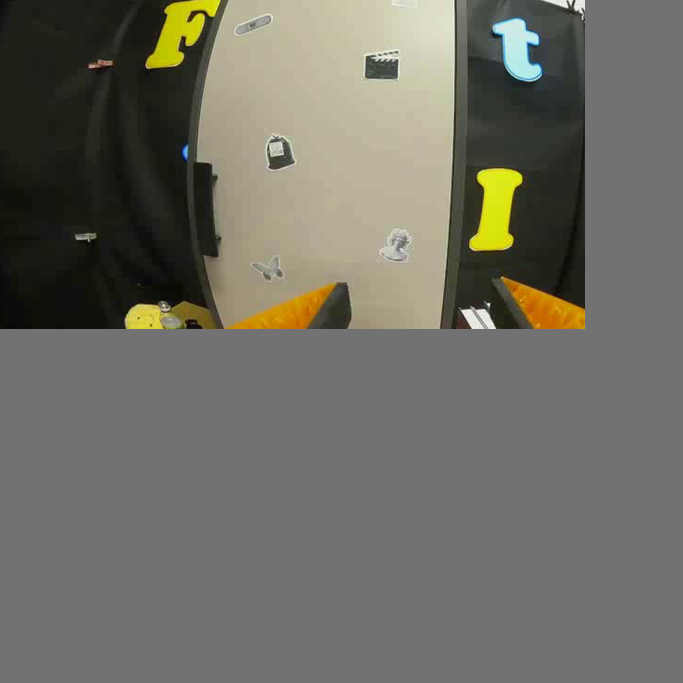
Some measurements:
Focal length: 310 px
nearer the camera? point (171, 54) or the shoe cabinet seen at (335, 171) shoe cabinet seen at (335, 171)
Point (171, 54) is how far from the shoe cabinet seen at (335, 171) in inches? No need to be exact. 37
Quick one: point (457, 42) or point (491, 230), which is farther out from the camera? point (491, 230)
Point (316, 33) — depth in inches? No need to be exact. 16
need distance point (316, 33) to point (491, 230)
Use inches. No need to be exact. 33
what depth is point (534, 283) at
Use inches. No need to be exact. 29
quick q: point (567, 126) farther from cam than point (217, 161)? Yes.
